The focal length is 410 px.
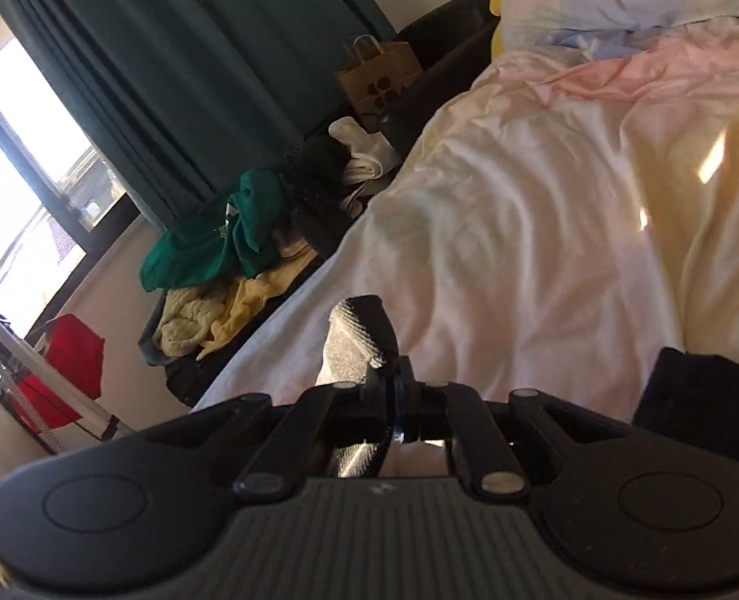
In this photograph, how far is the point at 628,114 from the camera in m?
0.331

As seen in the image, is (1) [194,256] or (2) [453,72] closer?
(2) [453,72]

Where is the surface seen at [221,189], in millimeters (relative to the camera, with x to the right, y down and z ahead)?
(-523, -379, 1340)

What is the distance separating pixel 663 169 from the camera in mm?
262

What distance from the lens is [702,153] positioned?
23.8 cm

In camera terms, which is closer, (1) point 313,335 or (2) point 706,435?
(2) point 706,435

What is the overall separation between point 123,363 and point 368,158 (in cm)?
121.9

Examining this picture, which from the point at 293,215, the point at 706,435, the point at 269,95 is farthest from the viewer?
the point at 269,95

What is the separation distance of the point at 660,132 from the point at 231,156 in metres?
1.349

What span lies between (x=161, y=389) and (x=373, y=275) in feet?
4.663

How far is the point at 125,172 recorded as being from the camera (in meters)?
1.136

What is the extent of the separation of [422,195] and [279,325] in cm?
21.1

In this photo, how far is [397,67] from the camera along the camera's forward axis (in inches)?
50.20

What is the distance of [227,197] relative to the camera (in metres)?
1.342

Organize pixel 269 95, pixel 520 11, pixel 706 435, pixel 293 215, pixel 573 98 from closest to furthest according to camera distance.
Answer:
pixel 706 435 → pixel 573 98 → pixel 520 11 → pixel 293 215 → pixel 269 95

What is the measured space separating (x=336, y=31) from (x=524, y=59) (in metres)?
1.305

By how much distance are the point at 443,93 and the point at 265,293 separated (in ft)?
2.202

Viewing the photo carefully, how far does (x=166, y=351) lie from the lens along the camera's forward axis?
1154 millimetres

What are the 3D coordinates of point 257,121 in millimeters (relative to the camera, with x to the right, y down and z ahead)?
(-416, -646, 1368)

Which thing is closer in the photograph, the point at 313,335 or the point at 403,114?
the point at 313,335

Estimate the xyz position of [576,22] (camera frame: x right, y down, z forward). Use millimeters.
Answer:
(341, -453, 501)

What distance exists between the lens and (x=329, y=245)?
3.586 ft

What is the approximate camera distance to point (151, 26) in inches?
41.98
